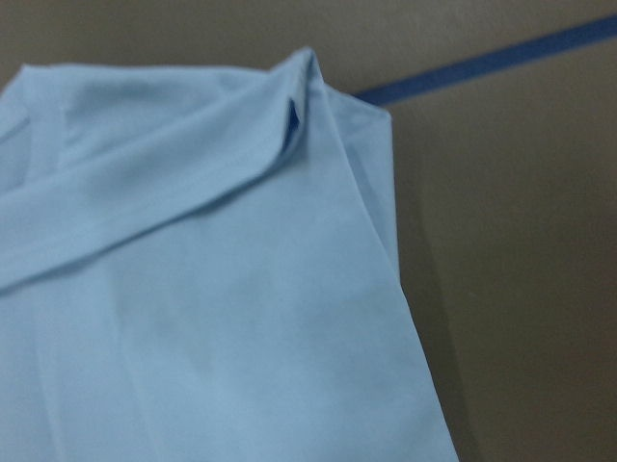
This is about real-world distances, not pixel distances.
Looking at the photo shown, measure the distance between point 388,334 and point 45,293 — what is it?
0.589ft

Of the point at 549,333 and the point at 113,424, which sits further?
the point at 113,424

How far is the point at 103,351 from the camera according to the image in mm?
227

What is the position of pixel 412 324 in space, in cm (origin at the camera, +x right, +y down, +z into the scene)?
(4.6, 4.3, 20.0)

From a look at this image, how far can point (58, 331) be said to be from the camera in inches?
9.22

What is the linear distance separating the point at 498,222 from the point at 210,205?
0.135 m

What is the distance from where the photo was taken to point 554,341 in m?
0.192

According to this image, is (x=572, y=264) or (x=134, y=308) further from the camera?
(x=134, y=308)

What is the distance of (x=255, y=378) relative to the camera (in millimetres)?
211

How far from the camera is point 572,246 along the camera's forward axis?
0.192 metres

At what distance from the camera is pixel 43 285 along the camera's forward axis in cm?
23.7

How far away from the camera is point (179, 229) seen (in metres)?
0.222

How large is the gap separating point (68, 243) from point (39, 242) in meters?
0.019

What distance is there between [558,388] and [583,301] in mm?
39

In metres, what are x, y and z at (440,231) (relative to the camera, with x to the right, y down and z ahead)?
(0.059, 0.001, 0.202)

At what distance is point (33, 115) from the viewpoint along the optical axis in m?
0.242

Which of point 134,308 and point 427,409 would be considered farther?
point 134,308

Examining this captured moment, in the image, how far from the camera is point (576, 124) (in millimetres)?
193

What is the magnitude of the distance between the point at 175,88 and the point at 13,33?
4.29 inches

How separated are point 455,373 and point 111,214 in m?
0.184

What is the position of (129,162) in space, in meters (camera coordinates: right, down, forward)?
(-0.092, -0.035, 0.228)
